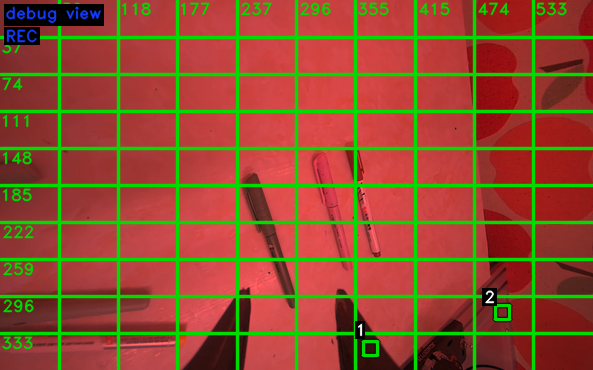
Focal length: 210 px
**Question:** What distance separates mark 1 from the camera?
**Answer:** approx. 6.2 centimeters

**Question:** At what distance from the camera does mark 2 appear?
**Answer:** approx. 45.1 centimeters

